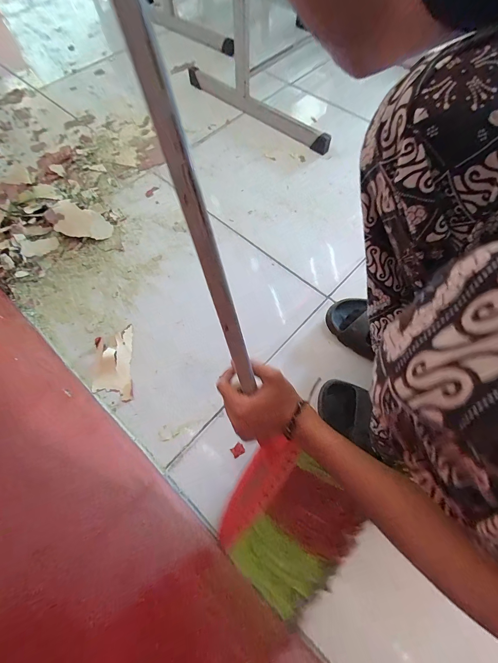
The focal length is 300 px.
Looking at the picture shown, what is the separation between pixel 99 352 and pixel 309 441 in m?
0.436

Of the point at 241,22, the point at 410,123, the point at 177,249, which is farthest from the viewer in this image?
the point at 241,22

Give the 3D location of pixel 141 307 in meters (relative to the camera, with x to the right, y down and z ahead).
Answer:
(-0.228, -0.051, 0.631)

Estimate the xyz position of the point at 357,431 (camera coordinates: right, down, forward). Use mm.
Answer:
(176, 163, 482)

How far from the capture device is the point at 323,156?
84.6 centimetres

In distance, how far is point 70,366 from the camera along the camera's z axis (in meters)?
0.581

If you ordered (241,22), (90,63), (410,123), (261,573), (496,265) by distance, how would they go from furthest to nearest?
(90,63) → (241,22) → (261,573) → (410,123) → (496,265)

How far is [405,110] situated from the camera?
22.6 cm

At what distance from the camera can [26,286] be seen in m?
0.647

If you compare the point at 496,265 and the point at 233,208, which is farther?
the point at 233,208

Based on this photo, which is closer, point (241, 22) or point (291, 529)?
point (291, 529)

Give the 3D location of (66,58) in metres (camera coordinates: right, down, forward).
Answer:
(-0.667, -1.001, 1.088)

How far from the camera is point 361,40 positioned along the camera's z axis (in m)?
0.285

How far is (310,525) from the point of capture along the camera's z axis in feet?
1.500

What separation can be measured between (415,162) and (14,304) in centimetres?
73.9

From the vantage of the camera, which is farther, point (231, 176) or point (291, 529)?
point (231, 176)

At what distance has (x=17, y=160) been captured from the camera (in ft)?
2.786

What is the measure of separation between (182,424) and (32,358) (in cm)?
31.5

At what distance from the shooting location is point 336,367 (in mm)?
696

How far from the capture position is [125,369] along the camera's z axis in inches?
22.58

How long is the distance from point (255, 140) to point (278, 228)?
33.6 centimetres

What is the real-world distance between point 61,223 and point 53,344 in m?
0.295

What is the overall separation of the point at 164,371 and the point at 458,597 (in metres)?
0.494
